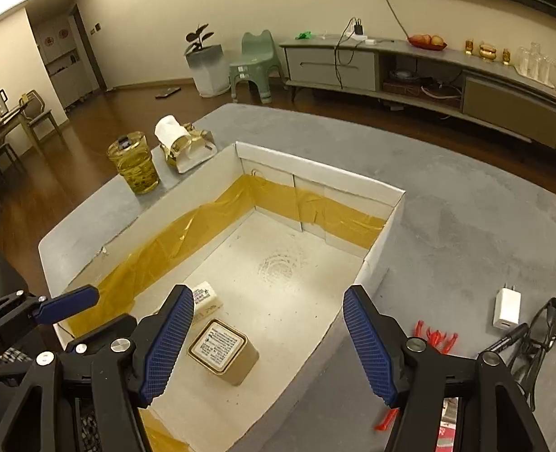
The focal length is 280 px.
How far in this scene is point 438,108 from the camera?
1202mm

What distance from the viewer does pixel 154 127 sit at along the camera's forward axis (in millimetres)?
2060

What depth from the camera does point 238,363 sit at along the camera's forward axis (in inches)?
9.20

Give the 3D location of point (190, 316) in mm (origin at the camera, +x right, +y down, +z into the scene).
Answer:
(-37, 39, 111)

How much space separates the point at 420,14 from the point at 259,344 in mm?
1805

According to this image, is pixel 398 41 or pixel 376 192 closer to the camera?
pixel 376 192

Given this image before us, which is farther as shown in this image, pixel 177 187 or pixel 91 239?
pixel 91 239

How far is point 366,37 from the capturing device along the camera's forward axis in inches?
51.34

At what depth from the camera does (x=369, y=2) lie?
1.23 meters

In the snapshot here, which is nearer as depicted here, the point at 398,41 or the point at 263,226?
the point at 263,226

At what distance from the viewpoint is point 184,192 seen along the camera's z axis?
1.009 ft

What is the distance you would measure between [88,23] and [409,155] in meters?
5.49

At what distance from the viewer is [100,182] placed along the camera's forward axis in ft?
5.35

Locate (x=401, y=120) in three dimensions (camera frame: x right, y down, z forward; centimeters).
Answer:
(74.9, -62.8, 147.0)

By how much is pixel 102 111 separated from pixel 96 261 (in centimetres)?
396.1

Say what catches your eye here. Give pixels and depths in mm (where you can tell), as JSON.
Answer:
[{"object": "white charger", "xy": [507, 308]}, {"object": "marker", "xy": [507, 338]}, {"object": "red clip", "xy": [435, 338]}, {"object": "small gold tin", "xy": [225, 351], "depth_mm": 233}, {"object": "tissue box", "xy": [187, 149], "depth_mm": 532}, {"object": "white barcoded packet", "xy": [206, 295], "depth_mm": 289}]

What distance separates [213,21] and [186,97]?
2.663ft

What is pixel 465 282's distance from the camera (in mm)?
283
